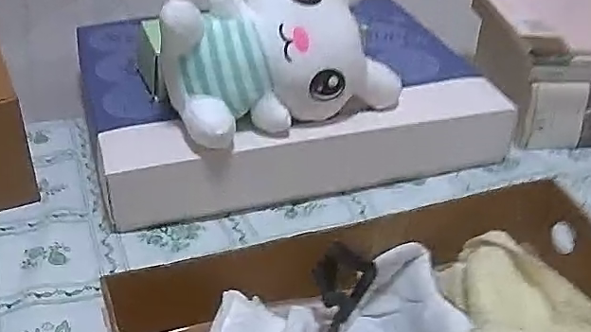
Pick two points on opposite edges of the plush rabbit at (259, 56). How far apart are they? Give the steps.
Real size ≈ 15.7 cm
Edges: (165, 80), (360, 32)
Apparent size = sqrt((360 - 165)^2 + (80 - 32)^2) = 201 px
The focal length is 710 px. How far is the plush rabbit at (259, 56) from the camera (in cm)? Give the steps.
Distance from the camera = focal length * real size / apparent size = 710 * 15.7 / 201 = 55.5 cm
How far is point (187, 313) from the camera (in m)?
0.465
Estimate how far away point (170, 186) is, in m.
0.538
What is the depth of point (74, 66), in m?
0.757
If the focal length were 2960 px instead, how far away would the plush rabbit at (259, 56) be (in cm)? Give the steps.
Distance from the camera = focal length * real size / apparent size = 2960 * 15.7 / 201 = 231.2 cm
